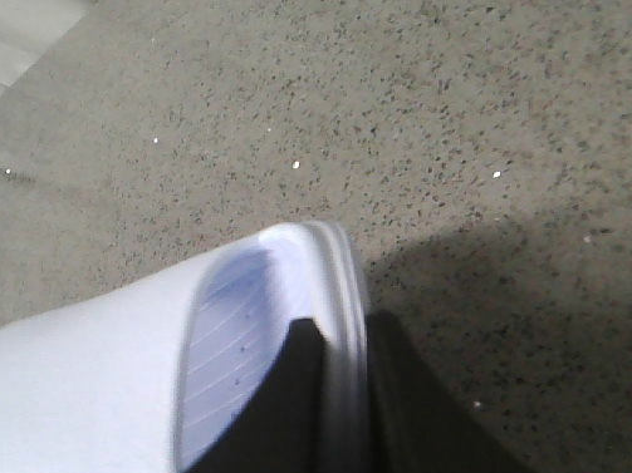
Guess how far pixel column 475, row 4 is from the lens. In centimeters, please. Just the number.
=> 26.3
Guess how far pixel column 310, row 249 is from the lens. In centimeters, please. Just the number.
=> 12.2
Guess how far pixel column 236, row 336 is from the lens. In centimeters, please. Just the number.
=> 16.2
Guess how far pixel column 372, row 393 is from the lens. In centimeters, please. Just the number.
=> 8.7
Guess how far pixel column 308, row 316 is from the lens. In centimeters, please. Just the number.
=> 11.4
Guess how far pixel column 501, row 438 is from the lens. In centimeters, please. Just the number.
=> 20.1
